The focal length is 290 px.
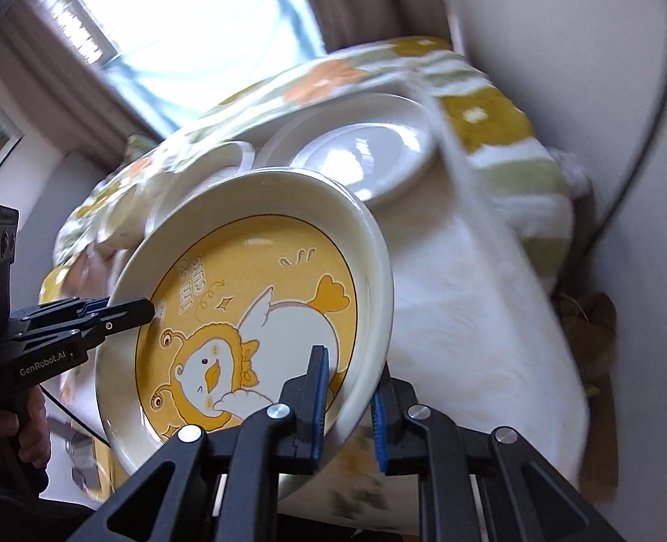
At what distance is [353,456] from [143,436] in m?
0.134

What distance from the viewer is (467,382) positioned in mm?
143

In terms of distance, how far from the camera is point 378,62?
750mm

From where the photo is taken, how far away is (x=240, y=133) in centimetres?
34.0

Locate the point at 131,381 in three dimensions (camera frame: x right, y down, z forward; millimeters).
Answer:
(-143, 75, 154)

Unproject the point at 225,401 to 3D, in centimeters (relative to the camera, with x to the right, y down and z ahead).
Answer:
(-5.7, 6.7, 13.2)

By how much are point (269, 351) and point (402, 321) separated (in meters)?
0.086

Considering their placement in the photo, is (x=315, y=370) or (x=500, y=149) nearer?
(x=315, y=370)

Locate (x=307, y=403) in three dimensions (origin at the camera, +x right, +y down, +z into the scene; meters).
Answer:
(-0.008, 0.041, 0.082)

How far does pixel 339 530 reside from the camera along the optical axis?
0.131 m

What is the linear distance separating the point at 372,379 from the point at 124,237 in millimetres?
423

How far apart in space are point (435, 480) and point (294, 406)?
0.158 ft

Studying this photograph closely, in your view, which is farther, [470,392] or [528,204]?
[528,204]

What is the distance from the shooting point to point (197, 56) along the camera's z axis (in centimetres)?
103.4

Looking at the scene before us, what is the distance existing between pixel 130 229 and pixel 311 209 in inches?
13.55

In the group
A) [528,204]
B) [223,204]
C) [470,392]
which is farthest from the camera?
[528,204]

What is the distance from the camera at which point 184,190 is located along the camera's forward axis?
1.219 feet

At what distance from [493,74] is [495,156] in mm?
583

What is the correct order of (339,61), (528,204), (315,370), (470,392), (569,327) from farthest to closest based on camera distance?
1. (339,61)
2. (569,327)
3. (528,204)
4. (470,392)
5. (315,370)

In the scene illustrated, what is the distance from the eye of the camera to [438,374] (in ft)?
0.499

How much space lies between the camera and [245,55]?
1086mm

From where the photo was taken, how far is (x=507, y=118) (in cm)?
44.1

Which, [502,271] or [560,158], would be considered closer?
[502,271]
